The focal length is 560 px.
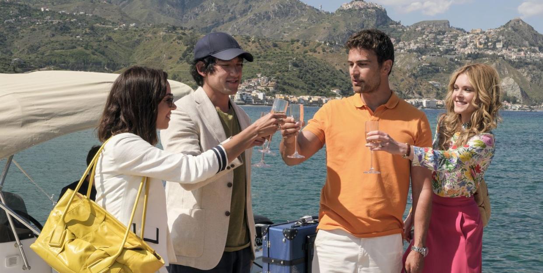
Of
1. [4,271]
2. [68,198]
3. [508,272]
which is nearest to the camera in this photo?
[68,198]

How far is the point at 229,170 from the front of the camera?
265 cm

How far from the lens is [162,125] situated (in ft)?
8.25

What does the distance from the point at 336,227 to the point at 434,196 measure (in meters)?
0.70

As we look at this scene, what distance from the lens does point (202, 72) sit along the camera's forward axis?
10.3 ft

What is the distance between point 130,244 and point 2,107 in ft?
4.90

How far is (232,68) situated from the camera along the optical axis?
3076 millimetres

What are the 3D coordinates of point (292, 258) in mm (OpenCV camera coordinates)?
(154, 885, 4055)

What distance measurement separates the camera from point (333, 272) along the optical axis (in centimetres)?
291

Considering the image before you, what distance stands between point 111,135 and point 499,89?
2.16 m

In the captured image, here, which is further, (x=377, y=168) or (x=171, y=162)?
(x=377, y=168)

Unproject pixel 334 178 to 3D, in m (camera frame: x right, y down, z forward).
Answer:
(0.34, 0.22, 2.98)

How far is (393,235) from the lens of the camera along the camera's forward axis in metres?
2.91

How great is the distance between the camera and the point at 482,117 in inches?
124

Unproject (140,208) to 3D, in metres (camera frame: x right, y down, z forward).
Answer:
(-0.53, 0.29, 2.27)

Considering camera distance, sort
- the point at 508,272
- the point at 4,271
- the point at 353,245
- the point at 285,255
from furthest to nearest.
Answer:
the point at 508,272 → the point at 285,255 → the point at 4,271 → the point at 353,245

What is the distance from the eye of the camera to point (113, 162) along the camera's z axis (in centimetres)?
224

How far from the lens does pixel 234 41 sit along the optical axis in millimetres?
3092

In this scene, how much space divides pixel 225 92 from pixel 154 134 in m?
0.72

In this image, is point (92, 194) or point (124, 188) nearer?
point (124, 188)

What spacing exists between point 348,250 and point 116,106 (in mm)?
1371

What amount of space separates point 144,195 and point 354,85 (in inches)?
53.1

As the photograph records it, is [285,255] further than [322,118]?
Yes
